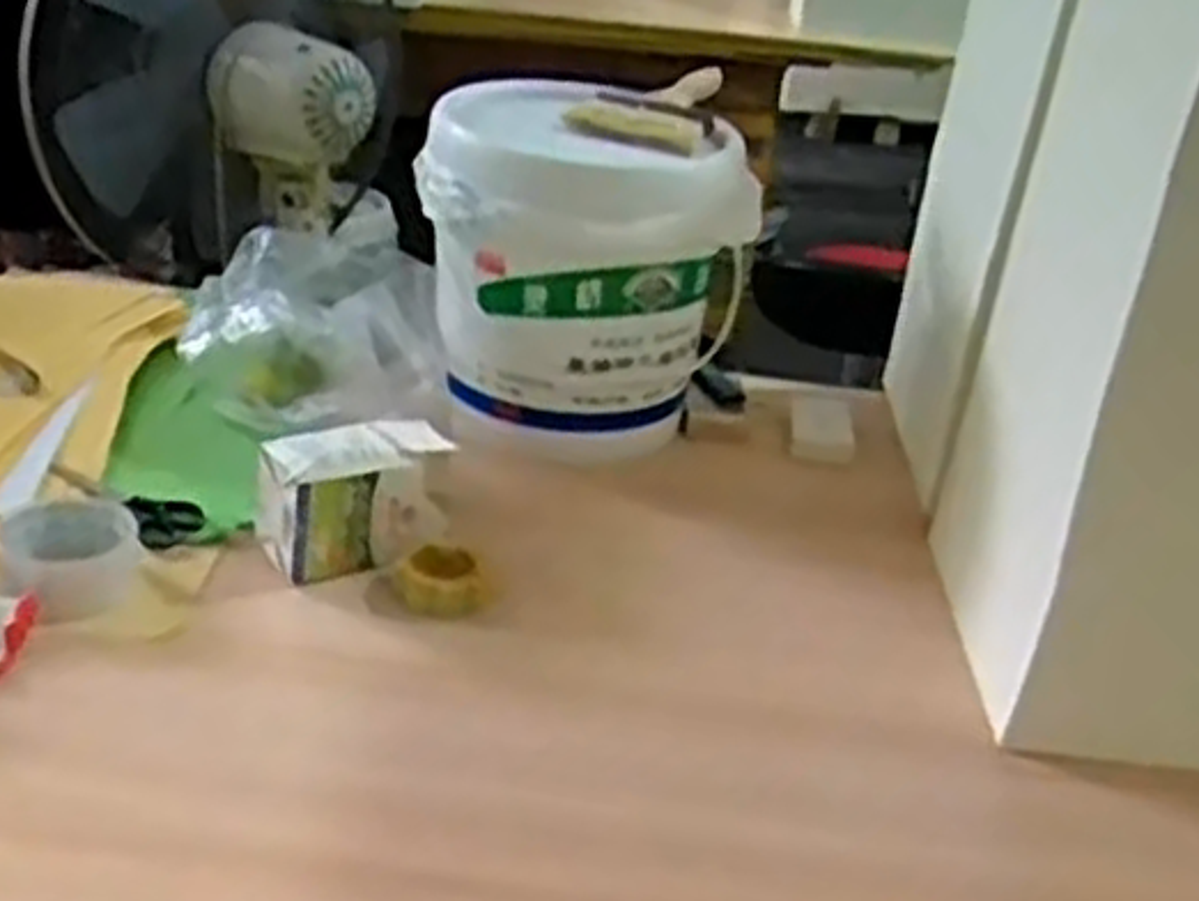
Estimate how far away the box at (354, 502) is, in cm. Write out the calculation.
Opposite edges: (255, 520), (446, 520)
Actual size ~ 13.3 cm
Size in the image = 446 - 255 = 191 px
Focal length ~ 1550 px
Depth = focal length * actual size / size in the image = 1550 * 13.3 / 191 = 107.9 cm
